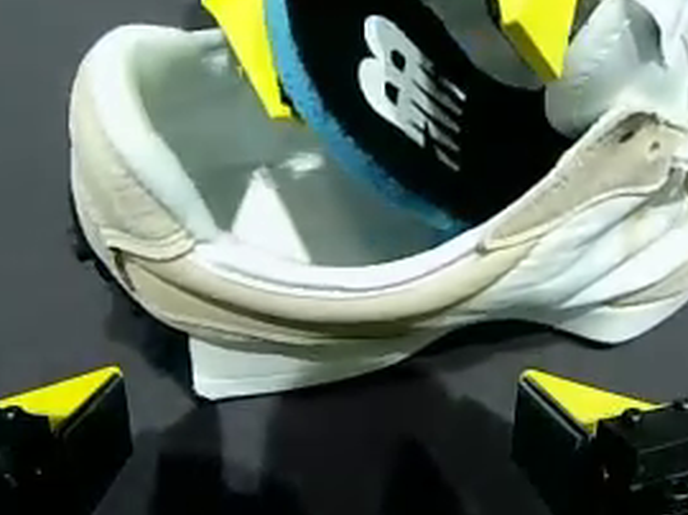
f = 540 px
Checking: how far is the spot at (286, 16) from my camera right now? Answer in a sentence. The z-distance from the camera to the spot at (286, 16) is 0.091 metres.
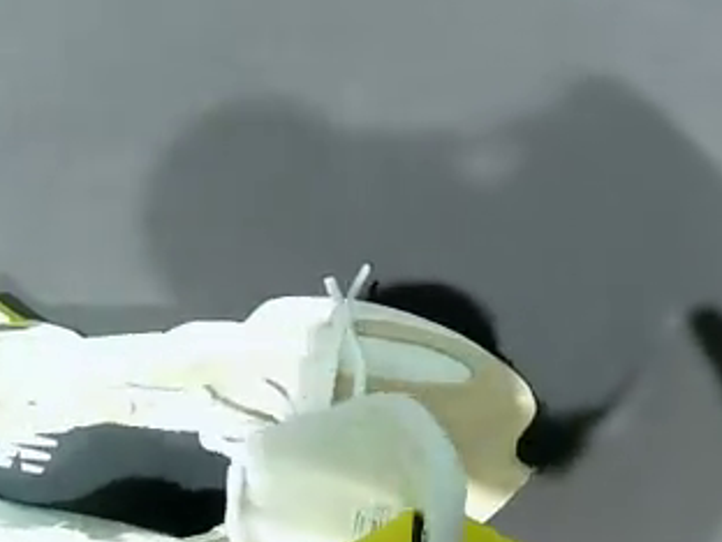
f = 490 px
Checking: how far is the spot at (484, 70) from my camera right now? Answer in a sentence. The z-distance from the camera to the spot at (484, 70) is 0.217 metres.
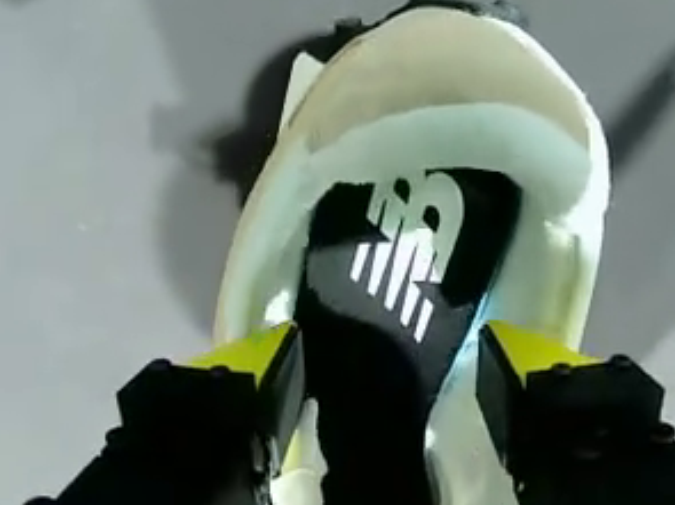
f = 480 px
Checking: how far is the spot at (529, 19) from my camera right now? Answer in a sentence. The z-distance from the camera to the spot at (529, 19) is 0.156 metres.
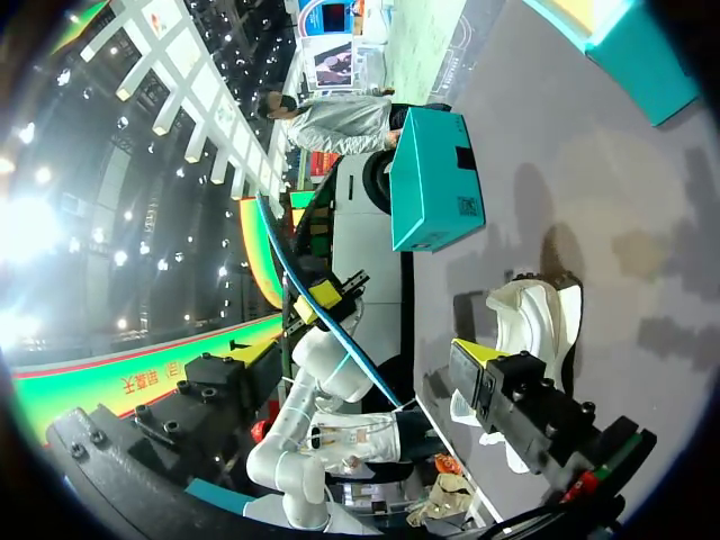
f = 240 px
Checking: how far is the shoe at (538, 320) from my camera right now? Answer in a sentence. The z-distance from the camera to the shoe at (538, 320) is 0.201 metres.
